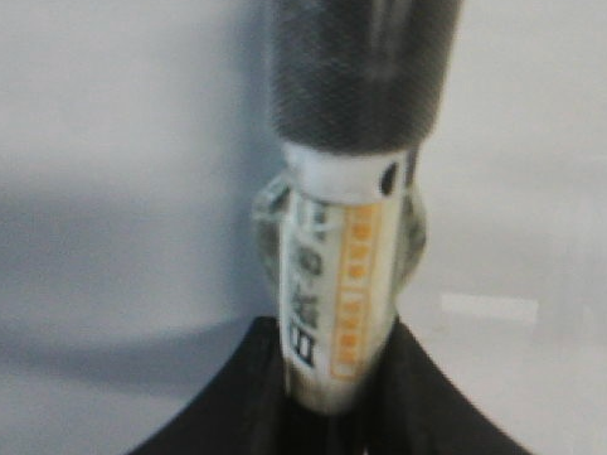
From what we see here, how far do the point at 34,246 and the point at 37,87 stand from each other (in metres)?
0.032

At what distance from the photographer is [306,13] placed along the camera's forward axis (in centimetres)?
6.9

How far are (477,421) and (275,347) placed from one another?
0.123ft

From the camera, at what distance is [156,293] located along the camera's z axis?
0.127 meters

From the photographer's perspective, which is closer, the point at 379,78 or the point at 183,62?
the point at 379,78

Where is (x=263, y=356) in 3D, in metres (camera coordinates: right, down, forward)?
(-0.007, 0.021, 0.103)

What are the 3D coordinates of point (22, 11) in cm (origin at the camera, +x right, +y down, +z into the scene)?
(-4.4, -3.4, 9.9)

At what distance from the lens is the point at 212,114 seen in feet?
0.351

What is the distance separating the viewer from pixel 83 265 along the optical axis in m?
0.124

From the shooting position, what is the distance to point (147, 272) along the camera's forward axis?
12.4cm

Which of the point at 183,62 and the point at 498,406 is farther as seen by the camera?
the point at 498,406

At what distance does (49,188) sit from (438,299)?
0.081 meters

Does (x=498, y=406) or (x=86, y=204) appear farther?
(x=498, y=406)

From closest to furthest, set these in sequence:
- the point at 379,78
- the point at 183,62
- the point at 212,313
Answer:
the point at 379,78 → the point at 183,62 → the point at 212,313

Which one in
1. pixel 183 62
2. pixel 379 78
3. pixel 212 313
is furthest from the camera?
pixel 212 313

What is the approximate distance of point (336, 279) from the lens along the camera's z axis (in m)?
0.088

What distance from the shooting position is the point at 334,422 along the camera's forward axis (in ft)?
0.337

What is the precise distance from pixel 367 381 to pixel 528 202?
2.00 inches

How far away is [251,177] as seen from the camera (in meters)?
0.113

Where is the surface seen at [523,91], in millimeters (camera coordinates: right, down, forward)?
(40, -25, 110)

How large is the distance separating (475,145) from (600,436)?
0.089 metres

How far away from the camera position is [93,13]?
0.099 metres

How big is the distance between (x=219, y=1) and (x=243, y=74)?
0.012 m
